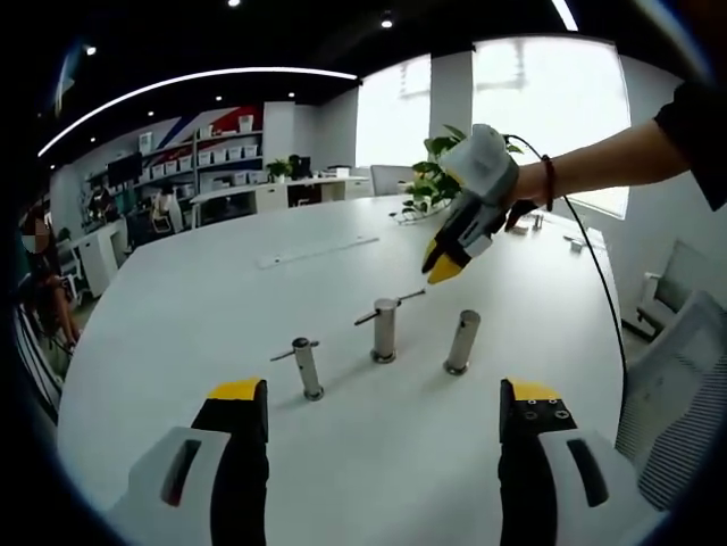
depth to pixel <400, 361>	23.5 centimeters
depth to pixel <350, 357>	23.6 centimeters
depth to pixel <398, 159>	330.8 centimeters
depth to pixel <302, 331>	26.9 centimeters
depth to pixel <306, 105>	440.7 centimeters
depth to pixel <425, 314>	31.0 centimeters
